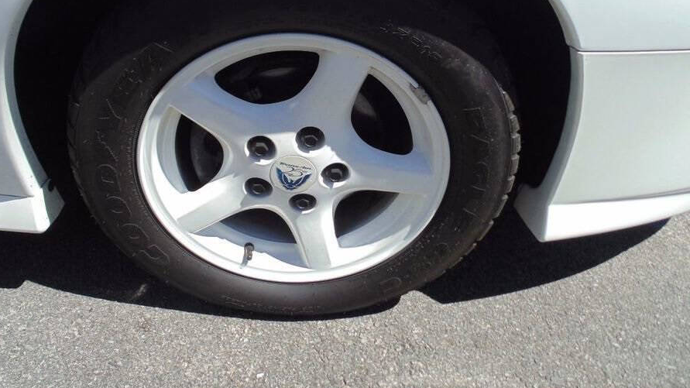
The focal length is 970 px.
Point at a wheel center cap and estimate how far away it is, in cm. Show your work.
Location: (293, 173)
Edges: (271, 173), (314, 174)
Apparent span = sqrt((314 - 271)**2 + (174 - 173)**2) = 43 px
Physical span ~ 6.3 cm
Distance from the camera = focal length * physical span / apparent span = 970 * 6.3 / 43 = 142.1 cm
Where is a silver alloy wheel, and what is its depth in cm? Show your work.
Location: (292, 164)
Edges: (137, 159), (449, 169)
Apparent span = sqrt((449 - 137)**2 + (169 - 159)**2) = 312 px
Physical span ~ 45.8 cm
Distance from the camera = focal length * physical span / apparent span = 970 * 45.8 / 312 = 142.4 cm
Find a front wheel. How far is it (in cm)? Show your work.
Location: (292, 138)
Edges: (70, 128), (517, 147)
Apparent span = sqrt((517 - 70)**2 + (147 - 128)**2) = 447 px
Physical span ~ 65.0 cm
Distance from the camera = focal length * physical span / apparent span = 970 * 65.0 / 447 = 141.1 cm
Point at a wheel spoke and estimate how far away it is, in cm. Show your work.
Location: (221, 111)
Edges: (173, 93), (272, 125)
Apparent span = sqrt((272 - 173)**2 + (125 - 93)**2) = 104 px
Physical span ~ 14.9 cm
Distance from the camera = focal length * physical span / apparent span = 970 * 14.9 / 104 = 139.0 cm
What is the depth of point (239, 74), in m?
1.462
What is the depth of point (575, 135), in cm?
135.2
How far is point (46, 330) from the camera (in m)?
1.517
